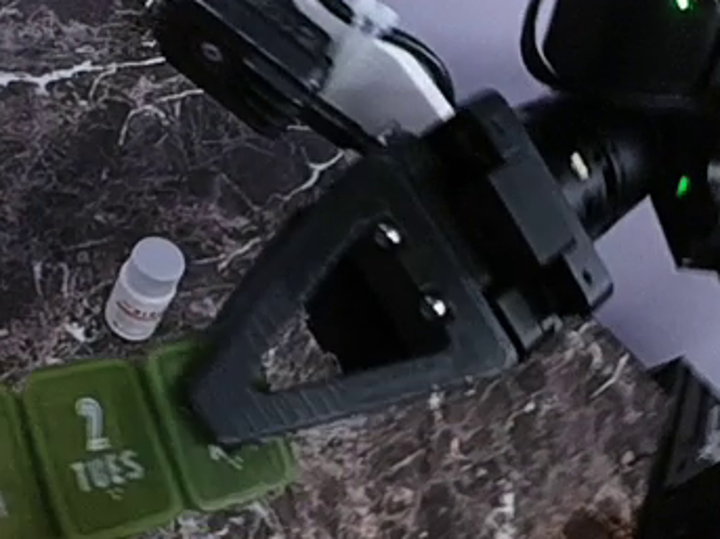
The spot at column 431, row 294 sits 0.177 m from the camera.
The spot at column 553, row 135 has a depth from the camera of 0.224 m.
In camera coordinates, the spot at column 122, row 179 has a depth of 0.470 m.
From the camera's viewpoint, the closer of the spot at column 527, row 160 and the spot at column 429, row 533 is the spot at column 527, row 160.
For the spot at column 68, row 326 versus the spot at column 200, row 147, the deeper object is the spot at column 200, row 147.
